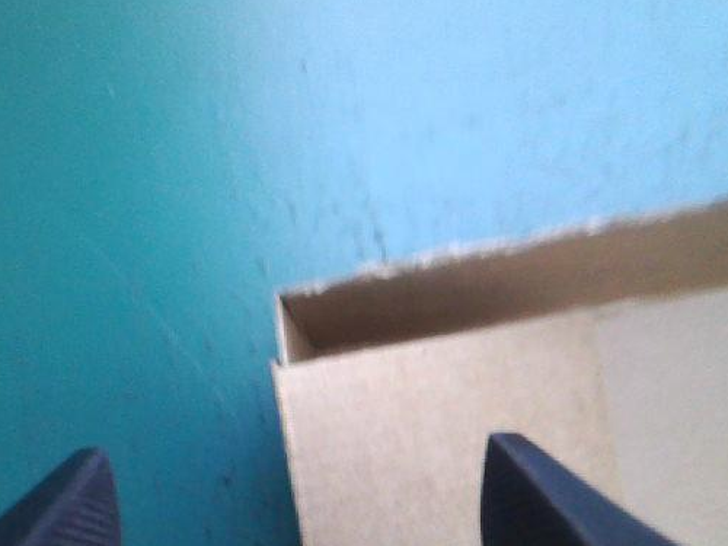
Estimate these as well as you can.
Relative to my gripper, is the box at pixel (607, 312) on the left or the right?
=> That's right.
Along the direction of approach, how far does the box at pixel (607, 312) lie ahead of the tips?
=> I'd say 15.3 cm.
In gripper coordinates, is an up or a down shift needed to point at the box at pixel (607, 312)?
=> Shift down.
